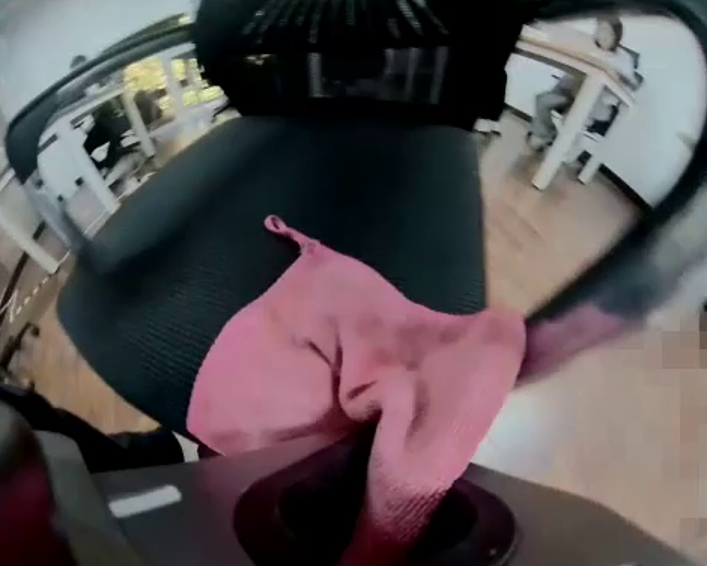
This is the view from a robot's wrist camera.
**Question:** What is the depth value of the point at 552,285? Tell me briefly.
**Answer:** 24.8 in.

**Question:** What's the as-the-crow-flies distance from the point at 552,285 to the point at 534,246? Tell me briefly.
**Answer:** Close to 7.5 in.

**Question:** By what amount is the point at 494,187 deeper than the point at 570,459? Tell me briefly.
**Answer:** Depth difference is 26.5 in.

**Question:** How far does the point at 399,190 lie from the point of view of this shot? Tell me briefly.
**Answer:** I'd estimate 8.4 in.

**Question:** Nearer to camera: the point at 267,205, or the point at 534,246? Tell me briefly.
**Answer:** The point at 267,205, it seems.

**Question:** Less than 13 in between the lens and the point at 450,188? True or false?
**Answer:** true

